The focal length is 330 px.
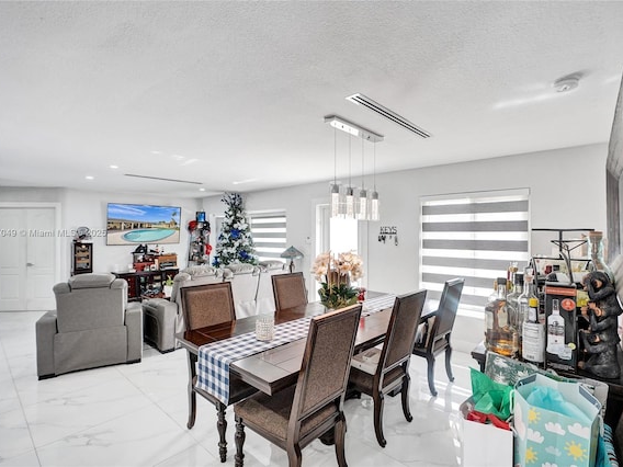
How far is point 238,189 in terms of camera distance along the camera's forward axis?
6.81 metres

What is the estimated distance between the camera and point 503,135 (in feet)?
9.80

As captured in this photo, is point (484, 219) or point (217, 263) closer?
point (484, 219)

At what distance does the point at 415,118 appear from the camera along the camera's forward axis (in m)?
2.60

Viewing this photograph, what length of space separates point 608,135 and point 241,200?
241 inches

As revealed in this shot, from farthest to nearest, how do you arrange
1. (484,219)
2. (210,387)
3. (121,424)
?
(484,219) > (121,424) > (210,387)

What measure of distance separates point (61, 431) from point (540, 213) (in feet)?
15.7

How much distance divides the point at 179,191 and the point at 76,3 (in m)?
6.20

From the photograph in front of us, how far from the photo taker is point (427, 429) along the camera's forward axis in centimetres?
252

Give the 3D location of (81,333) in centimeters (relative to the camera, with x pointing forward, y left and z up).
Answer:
(349, 240, -105)

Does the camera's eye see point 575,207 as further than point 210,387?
Yes

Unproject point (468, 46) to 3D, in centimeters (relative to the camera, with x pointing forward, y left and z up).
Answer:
(158, -76, 90)

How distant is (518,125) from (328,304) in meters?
2.19

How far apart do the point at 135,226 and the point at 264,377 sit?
709 cm

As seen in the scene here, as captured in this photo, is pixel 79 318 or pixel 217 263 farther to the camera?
pixel 217 263

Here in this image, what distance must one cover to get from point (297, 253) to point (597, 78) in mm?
4827

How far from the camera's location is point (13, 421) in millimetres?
2611

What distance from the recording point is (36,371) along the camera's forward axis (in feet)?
11.6

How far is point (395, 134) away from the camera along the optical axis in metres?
3.00

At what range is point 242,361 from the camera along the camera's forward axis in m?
1.87

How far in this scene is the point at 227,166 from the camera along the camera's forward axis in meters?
4.47

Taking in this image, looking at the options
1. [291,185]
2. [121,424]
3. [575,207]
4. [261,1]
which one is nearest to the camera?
[261,1]

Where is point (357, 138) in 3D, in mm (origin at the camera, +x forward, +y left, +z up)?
(3221, -449, 930)
